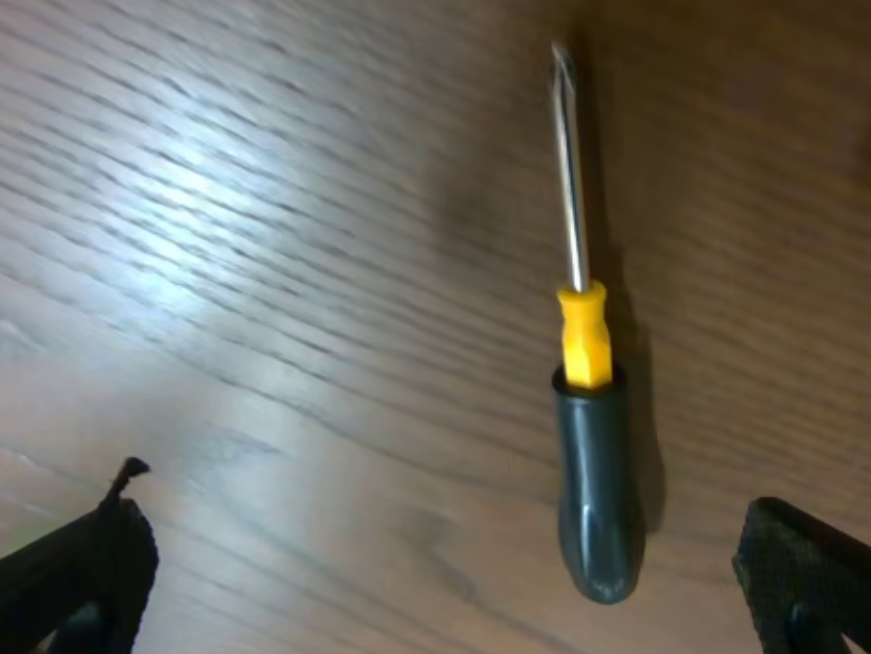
Straight-line range from the fingertips to the screwdriver located at 599,499: 71 mm.
